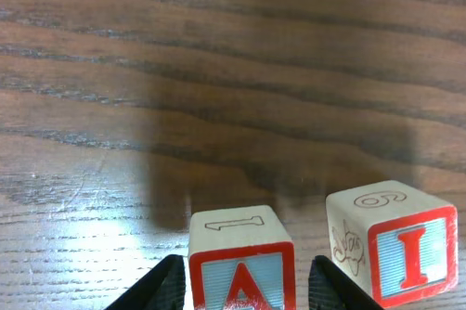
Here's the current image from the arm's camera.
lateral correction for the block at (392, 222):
right
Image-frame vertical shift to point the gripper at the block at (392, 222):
up
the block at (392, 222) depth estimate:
3.5 inches
